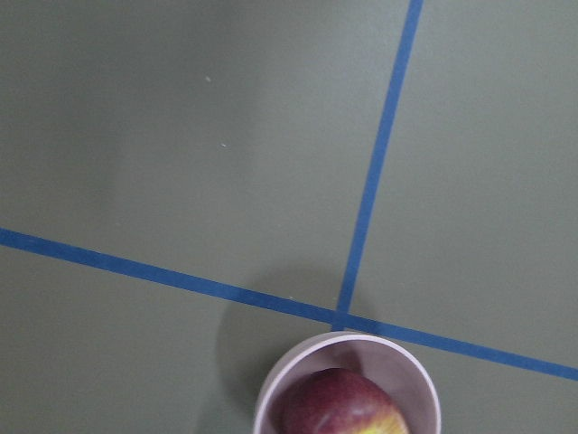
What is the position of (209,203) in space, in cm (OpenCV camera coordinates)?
(-5.4, -1.0, 28.4)

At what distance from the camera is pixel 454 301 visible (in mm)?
329

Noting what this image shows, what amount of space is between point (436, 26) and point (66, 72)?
0.262m

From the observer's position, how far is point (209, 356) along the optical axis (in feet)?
0.944

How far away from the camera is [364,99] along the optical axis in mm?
305

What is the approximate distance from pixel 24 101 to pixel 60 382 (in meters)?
0.177

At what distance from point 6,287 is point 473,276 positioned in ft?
1.080

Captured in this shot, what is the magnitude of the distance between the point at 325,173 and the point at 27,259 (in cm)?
20.2

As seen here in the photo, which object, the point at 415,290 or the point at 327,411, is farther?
the point at 415,290

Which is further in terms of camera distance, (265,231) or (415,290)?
(415,290)

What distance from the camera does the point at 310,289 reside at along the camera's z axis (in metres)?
0.302

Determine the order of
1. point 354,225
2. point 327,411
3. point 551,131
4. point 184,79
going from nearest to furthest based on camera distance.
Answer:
point 327,411 → point 184,79 → point 354,225 → point 551,131

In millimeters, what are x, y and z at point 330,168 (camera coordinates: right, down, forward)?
(30, -36, 302)

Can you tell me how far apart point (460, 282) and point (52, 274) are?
0.291m

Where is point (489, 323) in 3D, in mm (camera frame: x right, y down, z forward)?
(161, 84, 337)

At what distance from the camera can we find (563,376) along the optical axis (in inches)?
13.98

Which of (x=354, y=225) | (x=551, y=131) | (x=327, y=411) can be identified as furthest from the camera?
(x=551, y=131)

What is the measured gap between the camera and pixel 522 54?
0.334 metres

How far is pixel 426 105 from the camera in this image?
0.317 metres

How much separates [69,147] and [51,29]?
0.240 ft

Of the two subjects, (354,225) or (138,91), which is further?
(354,225)

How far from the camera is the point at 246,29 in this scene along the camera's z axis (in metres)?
0.284

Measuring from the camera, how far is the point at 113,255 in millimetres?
271
